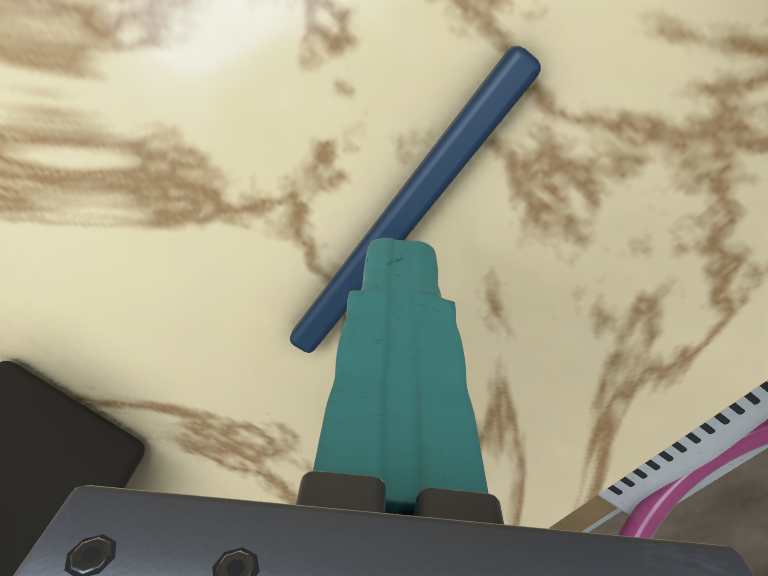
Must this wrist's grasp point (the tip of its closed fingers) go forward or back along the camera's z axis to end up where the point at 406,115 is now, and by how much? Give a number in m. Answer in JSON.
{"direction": "forward", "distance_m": 0.033}

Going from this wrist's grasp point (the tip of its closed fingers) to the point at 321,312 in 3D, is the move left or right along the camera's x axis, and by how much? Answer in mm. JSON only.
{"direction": "left", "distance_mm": 34}

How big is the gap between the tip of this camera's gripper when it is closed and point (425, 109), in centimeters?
7.0

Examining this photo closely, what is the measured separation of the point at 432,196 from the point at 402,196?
1.2cm

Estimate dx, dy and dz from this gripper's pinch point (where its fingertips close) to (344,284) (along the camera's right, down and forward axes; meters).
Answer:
(-0.023, 0.007, 0.056)

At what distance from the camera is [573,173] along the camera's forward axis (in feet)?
0.685

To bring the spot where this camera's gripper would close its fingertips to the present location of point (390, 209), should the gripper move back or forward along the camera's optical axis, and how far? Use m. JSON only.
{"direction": "forward", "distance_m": 0.041}

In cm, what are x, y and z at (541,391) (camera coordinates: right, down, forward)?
(8.2, 5.4, 26.3)

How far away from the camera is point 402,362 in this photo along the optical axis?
10.6cm

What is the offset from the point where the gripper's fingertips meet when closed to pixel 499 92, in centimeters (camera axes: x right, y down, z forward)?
(3.7, -6.2, 1.6)

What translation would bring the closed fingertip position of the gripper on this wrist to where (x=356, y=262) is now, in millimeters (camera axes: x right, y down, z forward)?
(-17, -3, 51)

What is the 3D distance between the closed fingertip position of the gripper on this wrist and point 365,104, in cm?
7.2

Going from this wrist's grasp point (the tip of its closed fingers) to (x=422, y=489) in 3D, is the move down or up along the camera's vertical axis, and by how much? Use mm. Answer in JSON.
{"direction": "down", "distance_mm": 39}

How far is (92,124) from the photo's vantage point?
8.16 inches

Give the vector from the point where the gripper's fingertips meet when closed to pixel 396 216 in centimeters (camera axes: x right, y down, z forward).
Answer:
(0.0, -2.1, 4.0)

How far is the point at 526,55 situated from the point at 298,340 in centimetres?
15.2

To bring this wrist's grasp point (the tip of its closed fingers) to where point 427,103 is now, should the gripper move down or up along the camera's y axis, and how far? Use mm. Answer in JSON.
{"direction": "up", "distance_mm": 64}

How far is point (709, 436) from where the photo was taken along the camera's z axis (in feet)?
2.828

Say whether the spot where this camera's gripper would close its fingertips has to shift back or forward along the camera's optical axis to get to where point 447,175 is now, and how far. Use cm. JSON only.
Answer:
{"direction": "forward", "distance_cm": 3.1}
